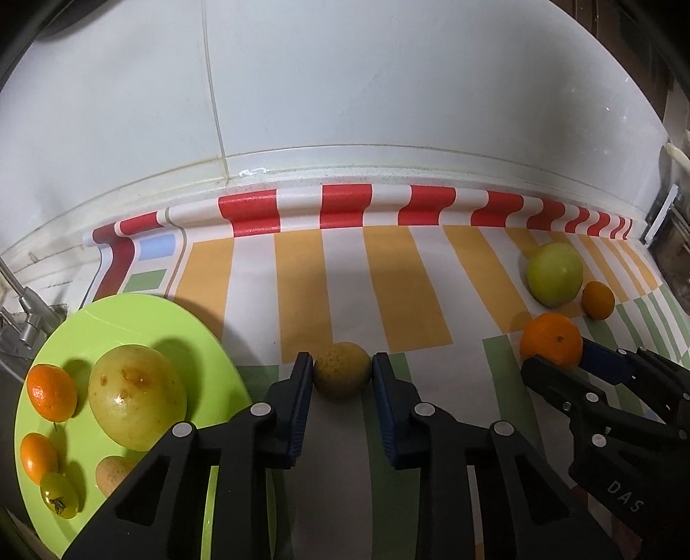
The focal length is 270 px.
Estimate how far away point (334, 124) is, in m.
0.160
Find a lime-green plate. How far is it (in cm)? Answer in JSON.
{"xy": [129, 318], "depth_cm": 12.7}
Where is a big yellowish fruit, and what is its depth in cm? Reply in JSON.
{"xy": [138, 397], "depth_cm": 7.1}
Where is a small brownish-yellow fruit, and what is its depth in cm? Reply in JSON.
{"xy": [341, 375], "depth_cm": 10.8}
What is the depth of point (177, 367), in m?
0.113
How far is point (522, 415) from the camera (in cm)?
11.2
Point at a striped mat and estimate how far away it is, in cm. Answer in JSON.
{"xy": [302, 280], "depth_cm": 17.0}
